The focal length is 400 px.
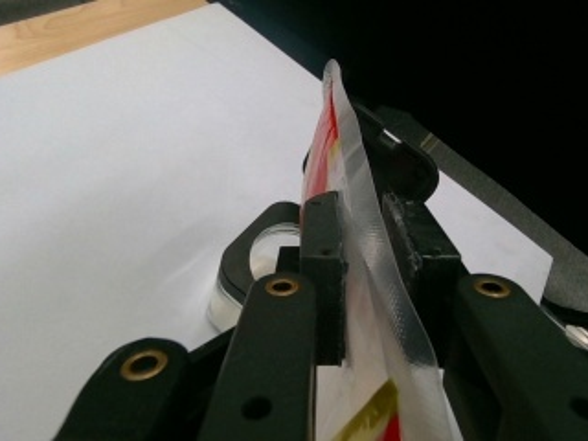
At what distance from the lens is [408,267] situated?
3.26 inches

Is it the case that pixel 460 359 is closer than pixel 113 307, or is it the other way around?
pixel 460 359

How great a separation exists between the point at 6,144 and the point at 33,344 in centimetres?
16.2

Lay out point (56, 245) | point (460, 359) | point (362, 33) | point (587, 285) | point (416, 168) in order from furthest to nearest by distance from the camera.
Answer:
point (587, 285)
point (362, 33)
point (56, 245)
point (416, 168)
point (460, 359)

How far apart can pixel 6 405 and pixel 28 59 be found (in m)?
0.30

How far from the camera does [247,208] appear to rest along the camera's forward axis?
0.35 m

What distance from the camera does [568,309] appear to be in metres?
1.26

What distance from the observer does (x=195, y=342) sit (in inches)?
10.92

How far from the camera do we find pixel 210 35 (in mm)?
456

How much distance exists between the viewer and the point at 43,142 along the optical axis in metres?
0.33

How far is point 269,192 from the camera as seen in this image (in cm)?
36.3

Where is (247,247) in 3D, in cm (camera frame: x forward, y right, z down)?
(23.7, -2.7, 1.6)

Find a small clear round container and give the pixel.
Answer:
[248, 276]

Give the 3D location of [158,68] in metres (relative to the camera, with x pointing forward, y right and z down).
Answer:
(0.406, -0.135, -0.152)

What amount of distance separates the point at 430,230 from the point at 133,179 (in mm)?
294

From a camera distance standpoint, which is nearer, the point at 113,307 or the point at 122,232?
the point at 113,307

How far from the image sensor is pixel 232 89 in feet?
1.38

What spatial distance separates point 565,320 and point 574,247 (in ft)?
0.83
